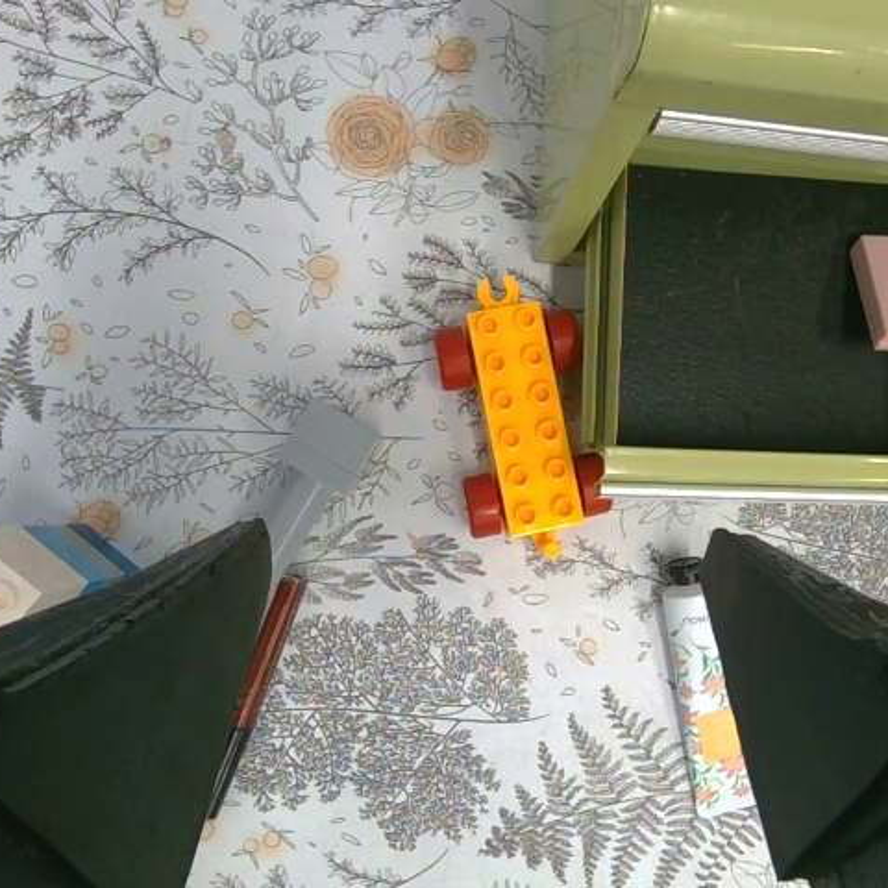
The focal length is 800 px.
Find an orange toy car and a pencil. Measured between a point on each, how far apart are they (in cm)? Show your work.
Orange toy car: at (509, 350), depth ≈ 33.1 cm
Pencil: at (291, 587), depth ≈ 33.5 cm
Offset across the image ≈ 13.5 cm
Depth offset = 33.5 - 33.1 = 0.4 cm
Distance = sqrt(offset across the image^2 + depth offset^2) = sqrt(13.5^2 + 0.4^2) = 13.5 cm
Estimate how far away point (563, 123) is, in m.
0.310
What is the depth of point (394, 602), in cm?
34.7
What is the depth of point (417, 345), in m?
0.357
